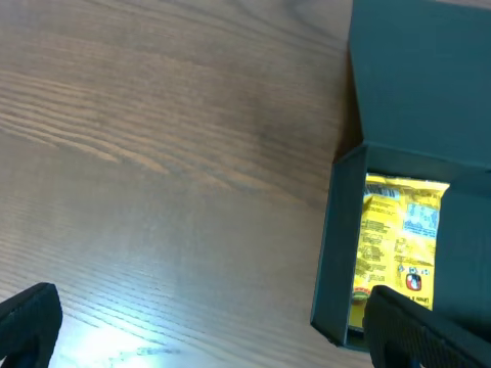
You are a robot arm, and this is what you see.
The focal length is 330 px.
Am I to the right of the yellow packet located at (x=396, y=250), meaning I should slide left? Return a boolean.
false
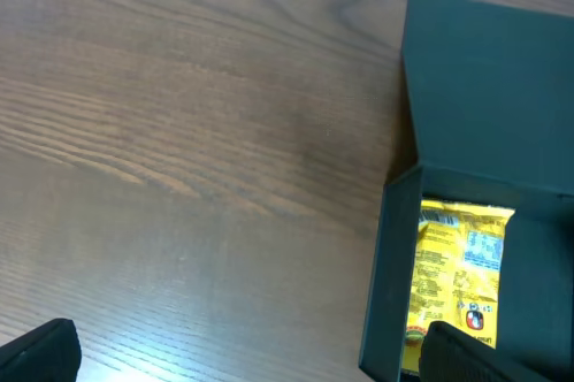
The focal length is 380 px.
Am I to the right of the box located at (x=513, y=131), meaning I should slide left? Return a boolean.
false
